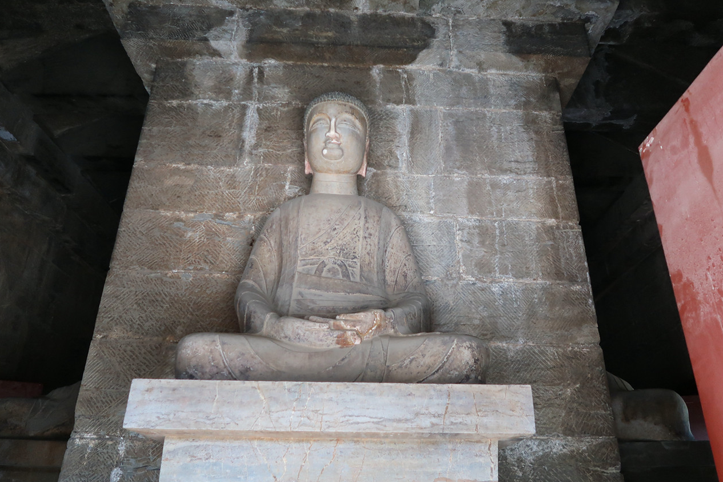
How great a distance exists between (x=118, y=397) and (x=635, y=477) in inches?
153

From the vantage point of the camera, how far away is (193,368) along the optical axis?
8.87 ft

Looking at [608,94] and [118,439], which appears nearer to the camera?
[118,439]

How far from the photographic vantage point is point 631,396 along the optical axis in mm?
4361

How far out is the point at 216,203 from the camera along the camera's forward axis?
4168 millimetres

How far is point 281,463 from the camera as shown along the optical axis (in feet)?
8.05

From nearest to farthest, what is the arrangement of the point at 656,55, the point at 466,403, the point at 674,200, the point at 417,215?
the point at 466,403
the point at 674,200
the point at 417,215
the point at 656,55

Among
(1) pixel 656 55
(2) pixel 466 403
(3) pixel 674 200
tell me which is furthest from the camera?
(1) pixel 656 55

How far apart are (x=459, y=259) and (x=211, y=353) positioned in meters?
1.99

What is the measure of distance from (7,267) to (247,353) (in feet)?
19.0

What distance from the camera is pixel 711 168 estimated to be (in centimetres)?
284

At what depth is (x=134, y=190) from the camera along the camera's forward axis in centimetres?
415

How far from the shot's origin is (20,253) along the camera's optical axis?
735 centimetres

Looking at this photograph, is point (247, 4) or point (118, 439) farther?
point (247, 4)

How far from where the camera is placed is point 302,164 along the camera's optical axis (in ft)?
14.3

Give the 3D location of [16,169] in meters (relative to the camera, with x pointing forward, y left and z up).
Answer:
(6.96, 4.28, 0.89)

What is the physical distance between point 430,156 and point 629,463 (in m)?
2.84

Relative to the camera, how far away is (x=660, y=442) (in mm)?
4314

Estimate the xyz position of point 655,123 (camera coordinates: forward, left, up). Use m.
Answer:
(7.26, -3.81, 1.52)

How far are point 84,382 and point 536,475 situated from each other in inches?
111

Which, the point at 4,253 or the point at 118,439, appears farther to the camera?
the point at 4,253

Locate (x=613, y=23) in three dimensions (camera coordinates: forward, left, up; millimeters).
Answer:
(5874, -2652, 2292)

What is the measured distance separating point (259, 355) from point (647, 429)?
323 centimetres
